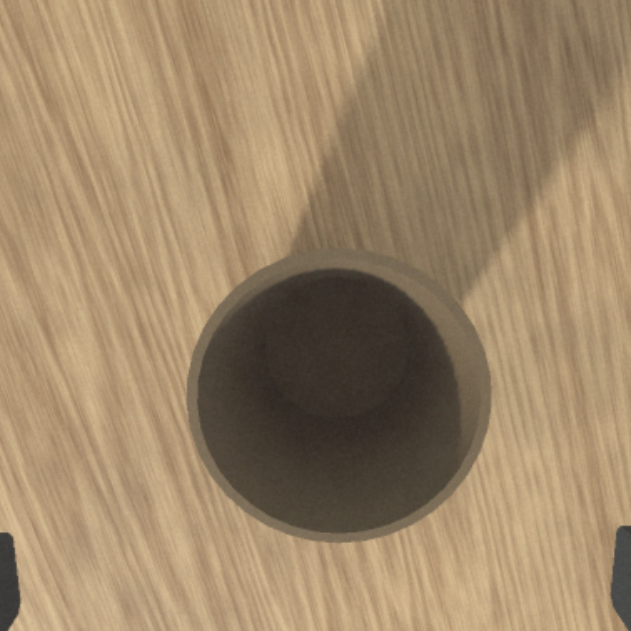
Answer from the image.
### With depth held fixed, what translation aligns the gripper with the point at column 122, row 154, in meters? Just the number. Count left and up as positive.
(0.067, 0.069)

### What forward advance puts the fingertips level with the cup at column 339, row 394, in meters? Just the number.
0.174

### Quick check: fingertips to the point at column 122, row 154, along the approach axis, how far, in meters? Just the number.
0.179

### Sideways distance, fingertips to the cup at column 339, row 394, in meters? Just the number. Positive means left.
-0.009

